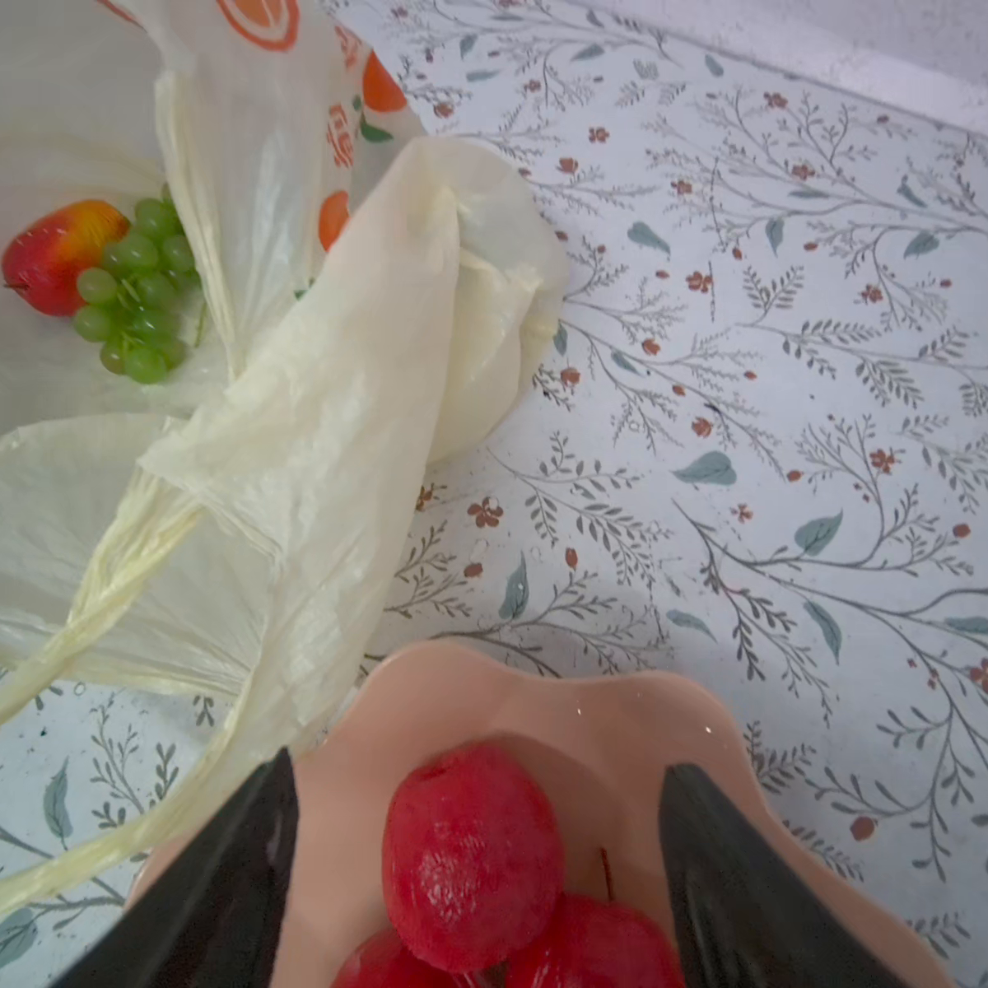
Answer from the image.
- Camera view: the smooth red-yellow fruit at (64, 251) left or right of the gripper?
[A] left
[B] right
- [A]
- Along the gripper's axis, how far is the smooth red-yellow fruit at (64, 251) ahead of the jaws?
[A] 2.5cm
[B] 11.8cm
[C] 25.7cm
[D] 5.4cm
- [C]
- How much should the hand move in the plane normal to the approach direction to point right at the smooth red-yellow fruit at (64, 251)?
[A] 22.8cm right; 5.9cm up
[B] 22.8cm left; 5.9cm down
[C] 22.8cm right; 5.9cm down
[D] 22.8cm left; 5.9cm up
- [D]
